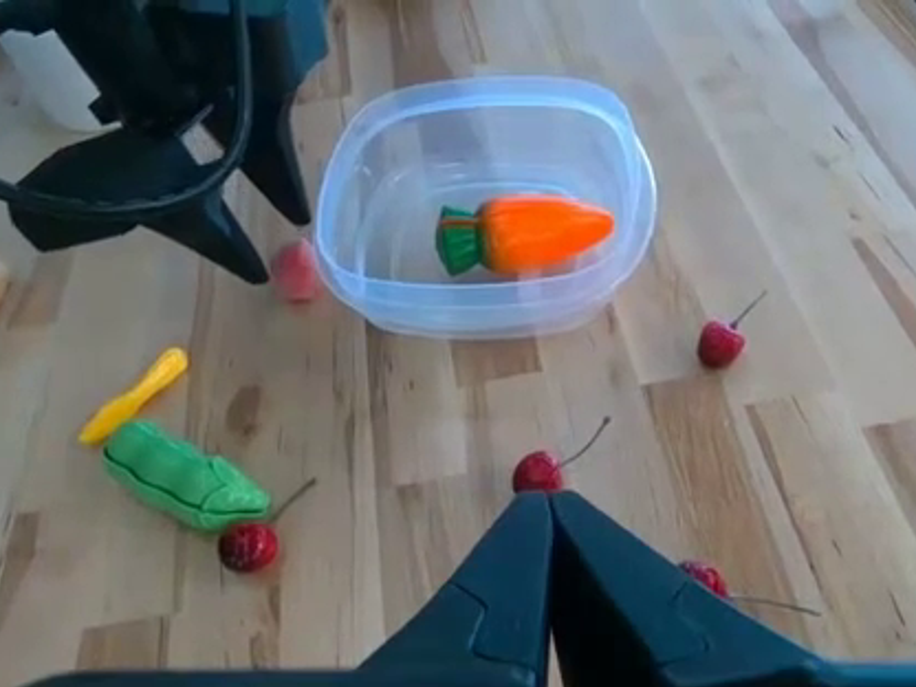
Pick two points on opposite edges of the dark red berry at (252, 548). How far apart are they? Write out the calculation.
Physical size ≈ 2.7 cm
Opposite edges: (219, 548), (280, 548)
Apparent size = 280 - 219 = 61 px
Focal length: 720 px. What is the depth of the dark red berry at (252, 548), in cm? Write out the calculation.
Distance from the camera = focal length * physical size / apparent size = 720 * 2.7 / 61 = 31.9 cm
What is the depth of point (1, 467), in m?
0.368
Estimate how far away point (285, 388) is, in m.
0.378
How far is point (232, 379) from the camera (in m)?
0.385
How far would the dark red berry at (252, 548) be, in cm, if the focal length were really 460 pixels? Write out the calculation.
Distance from the camera = focal length * physical size / apparent size = 460 * 2.7 / 61 = 20.4 cm
